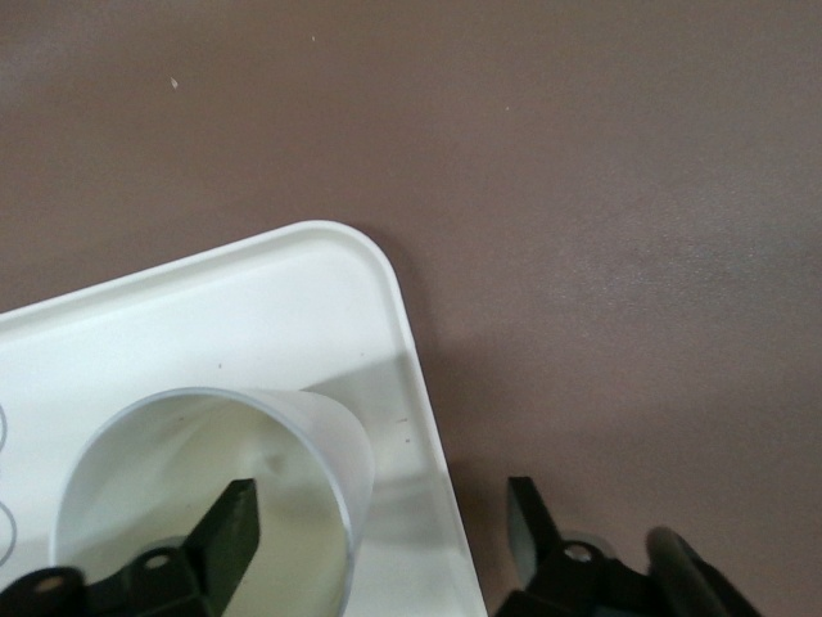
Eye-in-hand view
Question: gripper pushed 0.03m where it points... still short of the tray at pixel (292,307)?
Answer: yes

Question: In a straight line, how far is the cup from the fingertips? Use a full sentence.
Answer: Measured from the fingertips, the cup is 0.072m away.

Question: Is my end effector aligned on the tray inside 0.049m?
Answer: no

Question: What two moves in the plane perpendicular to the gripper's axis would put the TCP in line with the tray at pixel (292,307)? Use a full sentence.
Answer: Move the gripper 0.039m left and 0.056m up.

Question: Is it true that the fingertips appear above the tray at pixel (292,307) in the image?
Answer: No.

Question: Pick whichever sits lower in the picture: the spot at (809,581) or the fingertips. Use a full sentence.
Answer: In the picture, the spot at (809,581) appears lower than the fingertips.

